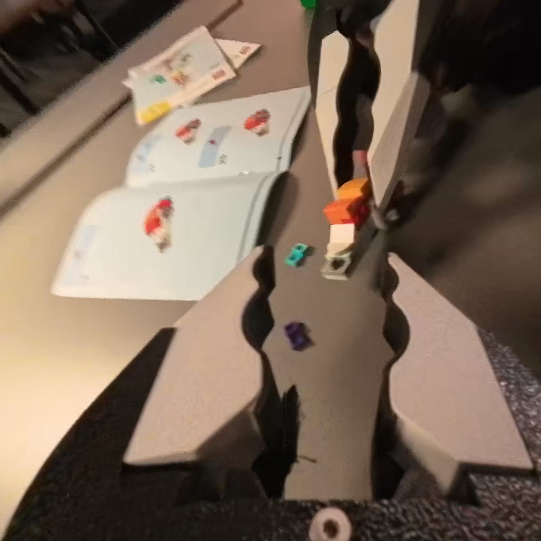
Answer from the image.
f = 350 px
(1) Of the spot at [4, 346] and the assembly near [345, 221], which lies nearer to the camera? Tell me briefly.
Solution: The assembly near [345, 221] is closer to the camera.
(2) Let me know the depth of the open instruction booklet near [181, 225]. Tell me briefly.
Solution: About 280 mm.
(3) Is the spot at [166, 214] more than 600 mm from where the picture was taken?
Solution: no
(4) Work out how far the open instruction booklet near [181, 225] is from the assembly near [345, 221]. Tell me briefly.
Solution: Around 143 mm.
